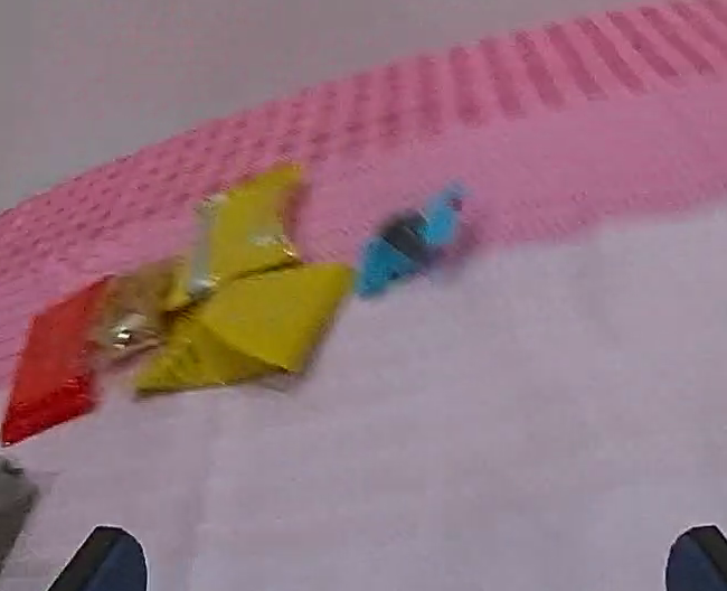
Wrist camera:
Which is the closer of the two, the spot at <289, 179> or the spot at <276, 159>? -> the spot at <289, 179>
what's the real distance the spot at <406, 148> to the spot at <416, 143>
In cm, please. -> 0.7 centimeters
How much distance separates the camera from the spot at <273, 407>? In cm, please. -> 27.5 centimeters
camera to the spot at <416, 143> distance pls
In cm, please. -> 40.8 centimeters
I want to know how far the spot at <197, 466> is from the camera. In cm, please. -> 26.3 centimeters
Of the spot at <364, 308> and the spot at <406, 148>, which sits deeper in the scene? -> the spot at <406, 148>
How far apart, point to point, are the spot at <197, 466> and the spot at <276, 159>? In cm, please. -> 25.5 centimeters
